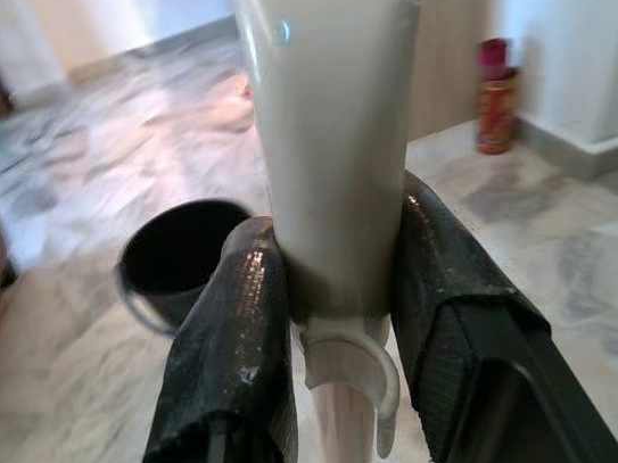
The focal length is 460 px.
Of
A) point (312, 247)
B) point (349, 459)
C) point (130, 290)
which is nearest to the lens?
point (312, 247)

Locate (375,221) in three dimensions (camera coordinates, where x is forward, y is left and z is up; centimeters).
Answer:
(7.1, -1.0, 0.2)

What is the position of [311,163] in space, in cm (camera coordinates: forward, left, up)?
(6.5, 0.0, 1.0)

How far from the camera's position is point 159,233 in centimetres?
103.0

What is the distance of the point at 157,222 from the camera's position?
1.019 metres

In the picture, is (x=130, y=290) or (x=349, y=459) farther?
(x=130, y=290)

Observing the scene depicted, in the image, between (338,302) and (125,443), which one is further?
(125,443)

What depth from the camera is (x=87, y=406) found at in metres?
1.026

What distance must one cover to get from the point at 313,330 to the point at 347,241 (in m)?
0.018

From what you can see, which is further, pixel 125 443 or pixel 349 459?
pixel 125 443

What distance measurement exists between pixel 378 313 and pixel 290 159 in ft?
0.107

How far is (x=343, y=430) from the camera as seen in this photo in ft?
0.335

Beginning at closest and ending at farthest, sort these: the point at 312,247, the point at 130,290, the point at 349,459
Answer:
the point at 312,247 → the point at 349,459 → the point at 130,290

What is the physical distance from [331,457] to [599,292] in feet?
3.507

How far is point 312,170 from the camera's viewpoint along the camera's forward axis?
66mm

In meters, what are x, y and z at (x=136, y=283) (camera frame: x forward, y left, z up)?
(0.945, 0.360, -0.109)

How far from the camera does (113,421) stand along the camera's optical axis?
985 millimetres

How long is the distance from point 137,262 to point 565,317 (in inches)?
35.58

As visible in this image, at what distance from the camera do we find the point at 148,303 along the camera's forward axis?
2.883 feet

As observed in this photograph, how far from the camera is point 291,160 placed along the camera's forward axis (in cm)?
6.6

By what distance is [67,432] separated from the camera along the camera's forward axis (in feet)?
3.234
